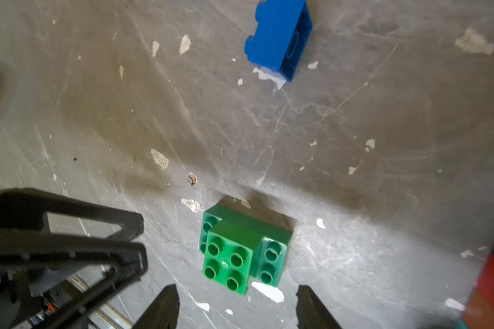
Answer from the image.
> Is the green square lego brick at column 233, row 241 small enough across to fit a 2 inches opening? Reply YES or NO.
YES
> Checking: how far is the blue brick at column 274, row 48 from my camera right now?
About 4.4 inches
